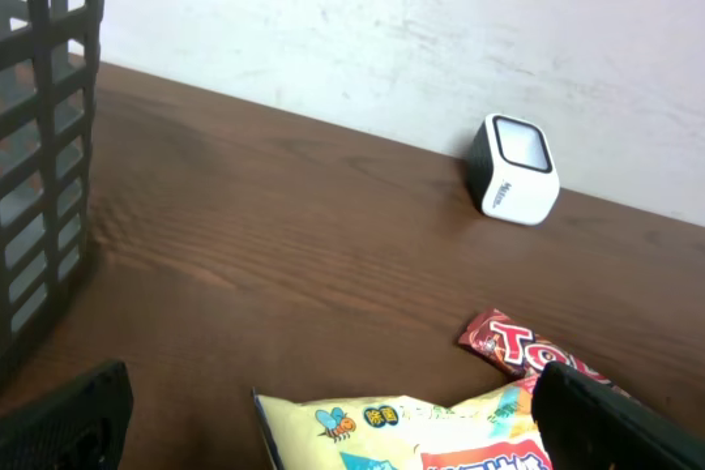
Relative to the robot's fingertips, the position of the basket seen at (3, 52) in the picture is higher.
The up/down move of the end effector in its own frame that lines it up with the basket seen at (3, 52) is 2.6 inches up.
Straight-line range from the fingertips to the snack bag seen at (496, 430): 7.0 inches.
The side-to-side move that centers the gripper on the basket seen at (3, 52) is 3.8 inches left.
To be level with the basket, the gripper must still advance 2.6 inches.
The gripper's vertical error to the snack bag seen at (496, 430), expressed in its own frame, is 4.9 inches down.
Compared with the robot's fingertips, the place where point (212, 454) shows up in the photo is lower.
